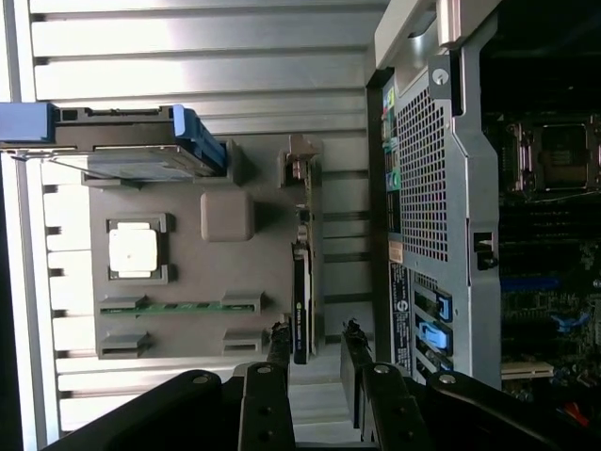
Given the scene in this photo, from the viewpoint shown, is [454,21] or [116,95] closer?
[454,21]

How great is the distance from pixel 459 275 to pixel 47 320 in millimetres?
370

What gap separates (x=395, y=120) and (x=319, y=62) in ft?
0.34

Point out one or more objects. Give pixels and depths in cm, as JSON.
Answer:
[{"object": "gpu", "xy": [300, 305], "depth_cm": 27.8}]

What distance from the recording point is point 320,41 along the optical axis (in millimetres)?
353

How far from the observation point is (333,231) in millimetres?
359

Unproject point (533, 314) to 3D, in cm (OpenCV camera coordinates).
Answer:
(22.1, 8.5, 34.7)

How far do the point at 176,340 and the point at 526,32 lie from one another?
0.40 metres

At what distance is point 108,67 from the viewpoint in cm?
35.1

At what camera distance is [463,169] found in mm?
192

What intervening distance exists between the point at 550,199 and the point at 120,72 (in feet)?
1.38

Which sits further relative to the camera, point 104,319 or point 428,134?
point 104,319

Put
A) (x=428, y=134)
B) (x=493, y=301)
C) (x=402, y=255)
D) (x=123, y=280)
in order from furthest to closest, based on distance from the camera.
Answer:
(x=123, y=280) → (x=402, y=255) → (x=428, y=134) → (x=493, y=301)

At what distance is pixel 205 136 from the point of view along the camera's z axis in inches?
9.38

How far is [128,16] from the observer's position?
350mm

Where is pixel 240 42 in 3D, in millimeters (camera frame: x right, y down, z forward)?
(-57, -174, 352)

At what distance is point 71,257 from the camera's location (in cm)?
35.2

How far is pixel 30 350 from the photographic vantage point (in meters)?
0.35
